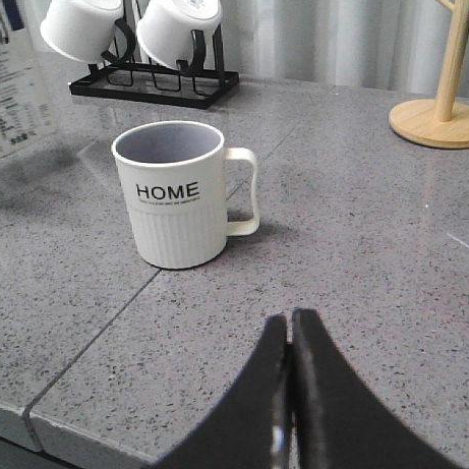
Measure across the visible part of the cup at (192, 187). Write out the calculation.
True span: about 11.6 cm
Opposite edges: (175, 121), (210, 258)
Apparent span = sqrt((210 - 175)^2 + (258 - 121)^2) = 141 px
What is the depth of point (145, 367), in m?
0.318
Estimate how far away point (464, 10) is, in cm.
55.4
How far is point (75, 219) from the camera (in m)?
0.461
